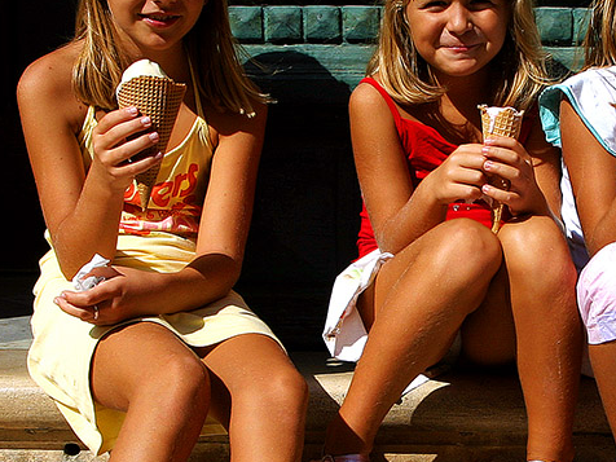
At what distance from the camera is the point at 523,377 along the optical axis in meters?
2.38

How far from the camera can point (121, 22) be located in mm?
2586

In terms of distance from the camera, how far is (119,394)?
2.24 m

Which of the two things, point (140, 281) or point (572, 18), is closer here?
point (140, 281)

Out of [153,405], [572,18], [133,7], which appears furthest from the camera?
[572,18]

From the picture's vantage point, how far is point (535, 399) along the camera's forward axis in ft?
7.78

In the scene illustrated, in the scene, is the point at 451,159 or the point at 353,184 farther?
the point at 353,184

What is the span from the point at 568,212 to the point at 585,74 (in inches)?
13.2

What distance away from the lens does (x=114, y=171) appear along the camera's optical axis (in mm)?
2202

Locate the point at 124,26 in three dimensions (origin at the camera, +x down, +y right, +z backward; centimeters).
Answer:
(-44, -39, -258)

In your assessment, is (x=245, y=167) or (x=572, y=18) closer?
(x=245, y=167)

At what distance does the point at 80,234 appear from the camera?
2.35 metres

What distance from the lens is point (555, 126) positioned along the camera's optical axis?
2.68 metres

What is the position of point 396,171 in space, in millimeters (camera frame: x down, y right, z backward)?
(-136, 205, -2639)

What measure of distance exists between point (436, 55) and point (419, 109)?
15 cm

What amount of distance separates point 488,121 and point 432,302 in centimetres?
40

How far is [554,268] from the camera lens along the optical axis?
7.61 ft

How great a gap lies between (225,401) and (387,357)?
350 mm

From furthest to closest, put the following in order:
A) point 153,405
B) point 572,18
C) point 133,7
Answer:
point 572,18 > point 133,7 > point 153,405

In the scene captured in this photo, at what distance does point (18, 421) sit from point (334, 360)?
0.77 meters

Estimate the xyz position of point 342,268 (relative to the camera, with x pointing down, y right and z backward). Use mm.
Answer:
(110, 101, -3329)

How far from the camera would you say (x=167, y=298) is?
2362mm

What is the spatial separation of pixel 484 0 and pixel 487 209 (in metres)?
0.48
